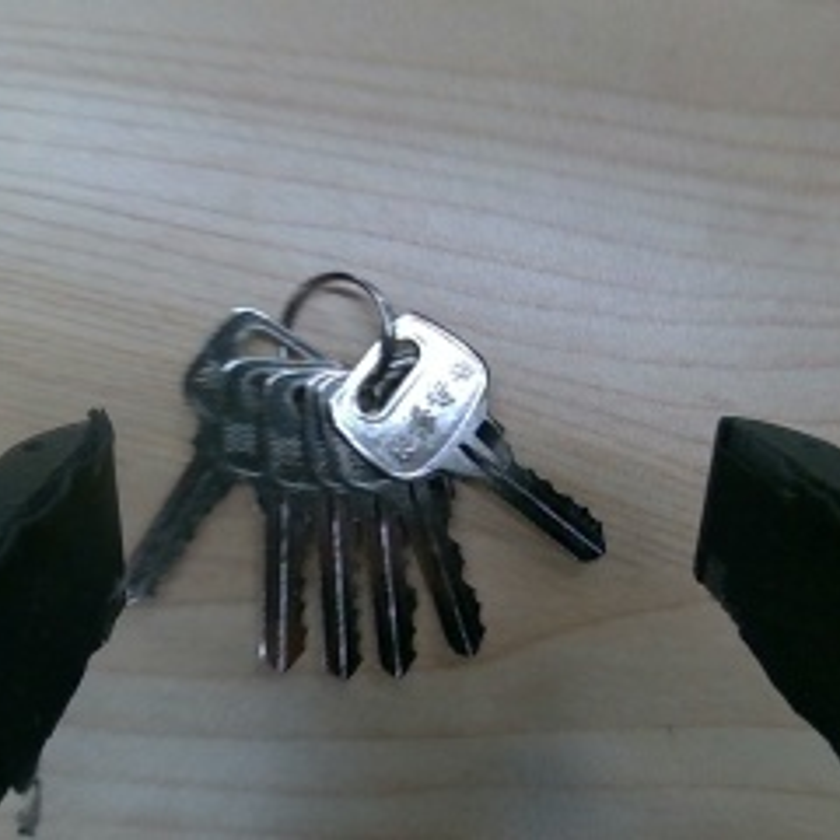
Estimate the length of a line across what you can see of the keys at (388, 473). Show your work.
Physical size ~ 6.1 cm
Opposite edges: (295, 659), (457, 337)
Size in pixels = sqrt((457 - 295)**2 + (659 - 337)**2) = 360 px
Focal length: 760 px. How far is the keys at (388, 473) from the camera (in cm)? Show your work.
Depth = focal length * physical size / size in pixels = 760 * 6.1 / 360 = 12.9 cm
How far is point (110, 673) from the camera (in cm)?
13.1
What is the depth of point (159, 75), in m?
0.129
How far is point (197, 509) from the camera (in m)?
0.129
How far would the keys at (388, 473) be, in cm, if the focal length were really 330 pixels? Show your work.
Depth = focal length * physical size / size in pixels = 330 * 6.1 / 360 = 5.6 cm
